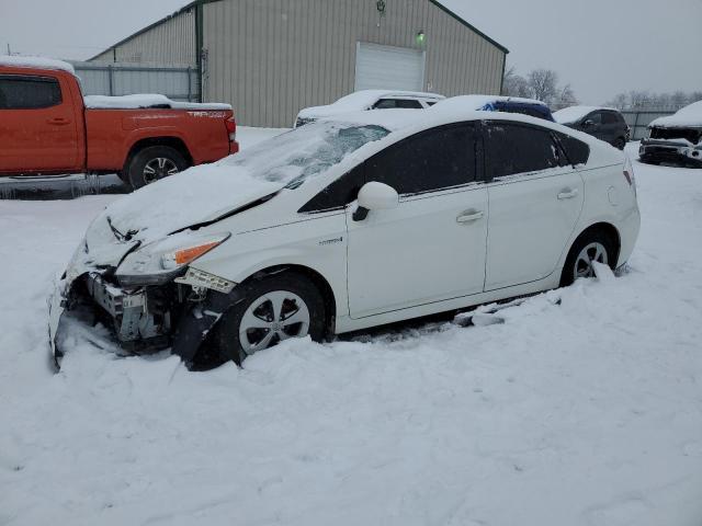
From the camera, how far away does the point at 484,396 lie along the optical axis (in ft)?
10.6

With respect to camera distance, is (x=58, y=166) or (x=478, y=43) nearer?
(x=58, y=166)

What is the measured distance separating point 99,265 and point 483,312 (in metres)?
2.56

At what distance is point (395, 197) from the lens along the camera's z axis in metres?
3.54

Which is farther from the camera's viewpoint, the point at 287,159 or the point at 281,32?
the point at 281,32

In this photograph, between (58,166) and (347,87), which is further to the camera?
(347,87)

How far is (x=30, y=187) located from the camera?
9.32 m

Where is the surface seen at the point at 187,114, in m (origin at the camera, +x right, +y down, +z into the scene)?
(-2.40, -2.18, 8.65)

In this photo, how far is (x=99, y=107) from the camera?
8.21 m

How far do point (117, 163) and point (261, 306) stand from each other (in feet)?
19.5

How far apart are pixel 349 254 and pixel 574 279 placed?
2130 millimetres

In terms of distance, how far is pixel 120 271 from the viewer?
3.27 metres

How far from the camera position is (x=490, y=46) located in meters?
24.8

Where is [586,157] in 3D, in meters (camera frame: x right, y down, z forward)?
(1.87, -0.84, 4.70)

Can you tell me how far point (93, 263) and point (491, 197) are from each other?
2.61 meters

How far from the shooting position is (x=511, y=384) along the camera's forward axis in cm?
338

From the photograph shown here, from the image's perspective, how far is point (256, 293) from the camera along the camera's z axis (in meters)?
3.38

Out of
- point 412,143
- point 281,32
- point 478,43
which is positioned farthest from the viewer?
point 478,43

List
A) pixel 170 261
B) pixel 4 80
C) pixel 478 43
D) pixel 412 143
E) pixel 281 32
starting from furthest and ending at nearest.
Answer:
pixel 478 43, pixel 281 32, pixel 4 80, pixel 412 143, pixel 170 261

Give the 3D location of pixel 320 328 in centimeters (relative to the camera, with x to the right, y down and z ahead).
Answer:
(-19, 41, 367)

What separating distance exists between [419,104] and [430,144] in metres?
10.9

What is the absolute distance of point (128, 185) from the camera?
9.38 m

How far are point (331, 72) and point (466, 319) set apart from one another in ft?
61.0
